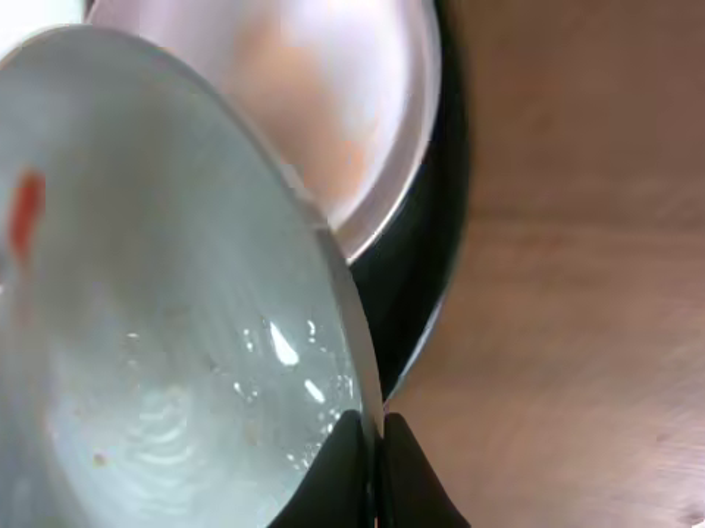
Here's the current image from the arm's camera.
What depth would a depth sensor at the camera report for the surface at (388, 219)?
Approximately 20.4 cm.
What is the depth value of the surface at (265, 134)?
It's 22.9 cm away.
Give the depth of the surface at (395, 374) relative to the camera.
Roughly 19.7 cm.
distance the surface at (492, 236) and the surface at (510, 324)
The distance is about 3.8 cm.
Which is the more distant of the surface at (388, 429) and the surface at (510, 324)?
The surface at (510, 324) is deeper.
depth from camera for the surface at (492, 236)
It's 19.8 cm away.
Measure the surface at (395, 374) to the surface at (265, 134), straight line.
Somewhere around 12.7 cm.
